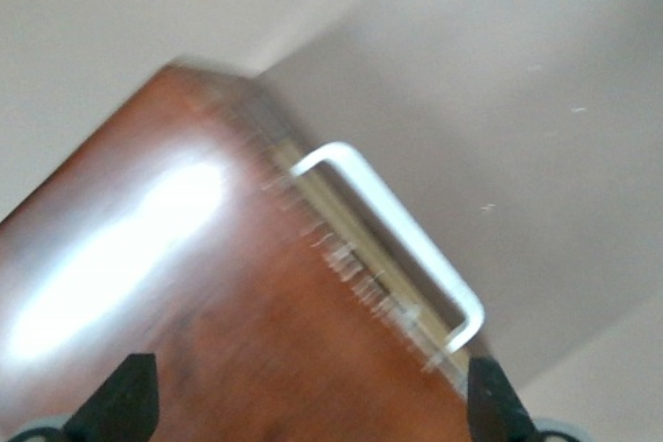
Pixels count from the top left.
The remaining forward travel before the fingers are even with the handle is 19 cm.
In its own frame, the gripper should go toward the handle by 1 cm to the right and 7 cm up.
